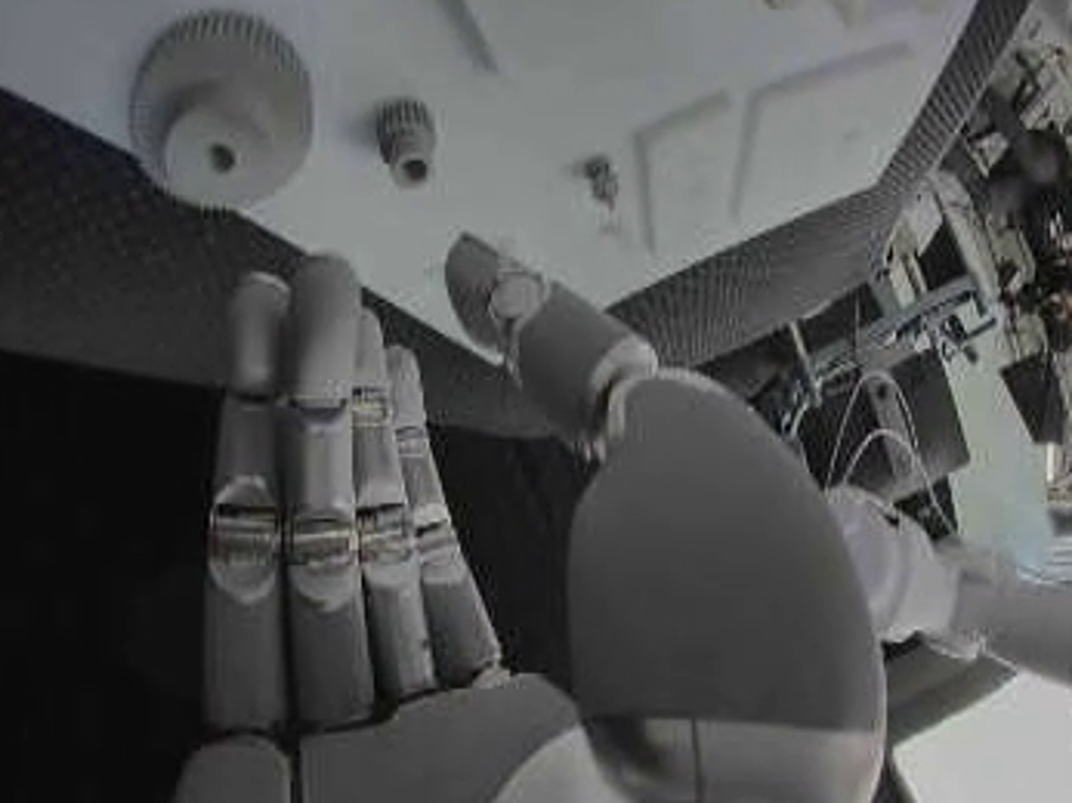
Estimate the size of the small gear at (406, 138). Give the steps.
Physical size ≈ 2.8 cm
Edge pixels: (406, 100), (406, 186)
Size in pixels = 186 - 100 = 86 px
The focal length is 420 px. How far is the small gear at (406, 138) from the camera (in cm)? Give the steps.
Distance from the camera = focal length * physical size / size in pixels = 420 * 2.8 / 86 = 13.7 cm
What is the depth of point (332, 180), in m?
0.151
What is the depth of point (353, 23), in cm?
9.9
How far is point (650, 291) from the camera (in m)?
0.359
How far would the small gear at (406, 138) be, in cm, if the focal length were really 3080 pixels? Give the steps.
Distance from the camera = focal length * physical size / size in pixels = 3080 * 2.8 / 86 = 100.3 cm
